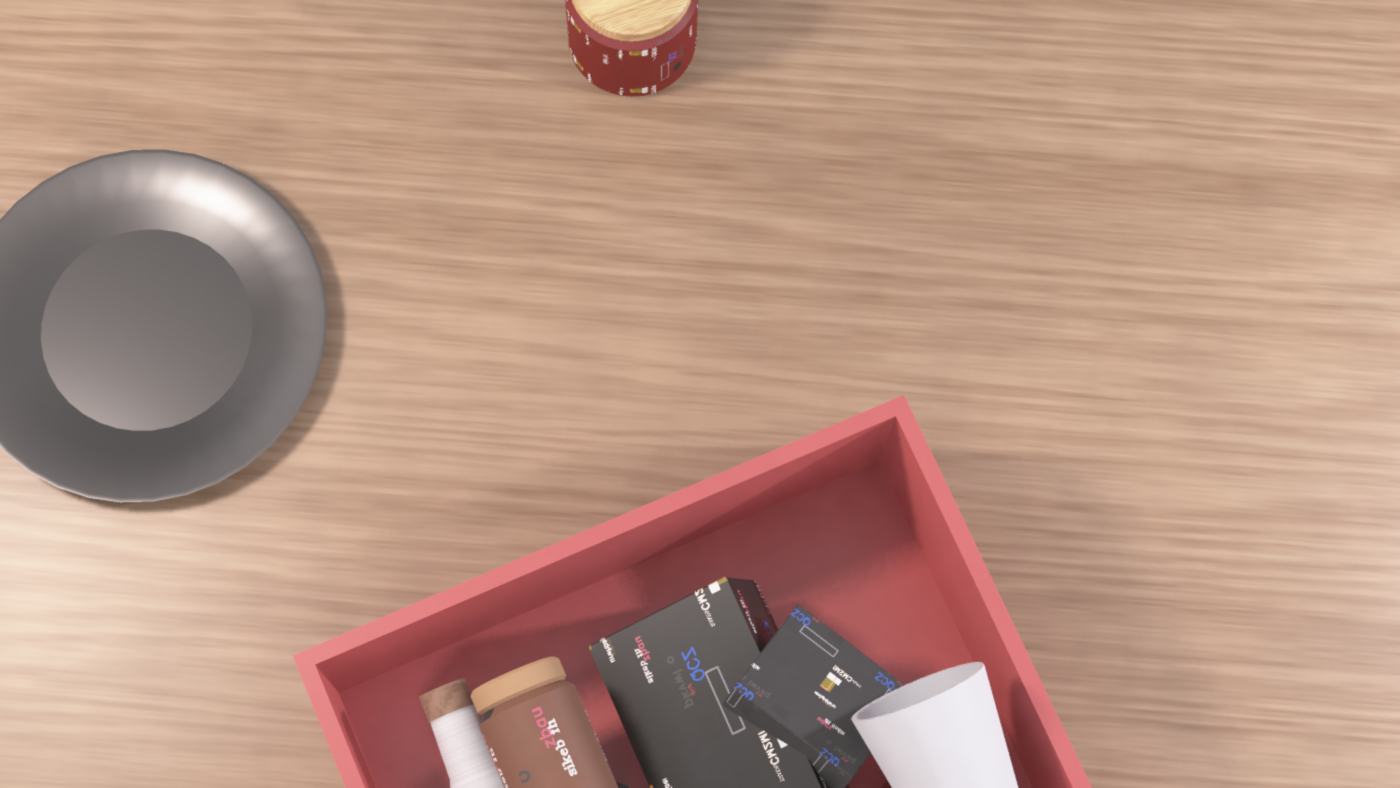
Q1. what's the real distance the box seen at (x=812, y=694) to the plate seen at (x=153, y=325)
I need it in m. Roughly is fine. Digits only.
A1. 0.5

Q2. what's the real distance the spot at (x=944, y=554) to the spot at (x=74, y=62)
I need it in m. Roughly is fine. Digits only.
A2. 0.7

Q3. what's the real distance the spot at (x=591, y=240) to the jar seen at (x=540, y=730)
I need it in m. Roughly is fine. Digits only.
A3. 0.4

